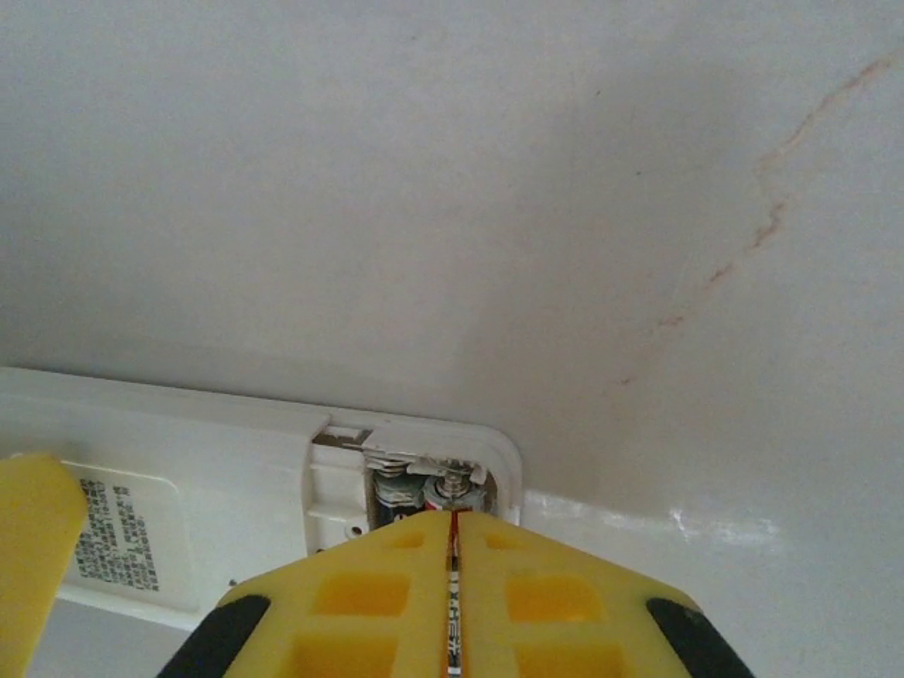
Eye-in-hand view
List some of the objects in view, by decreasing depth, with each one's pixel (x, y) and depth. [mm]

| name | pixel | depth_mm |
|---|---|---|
| battery | [400, 496] | 97 |
| battery | [454, 490] | 95 |

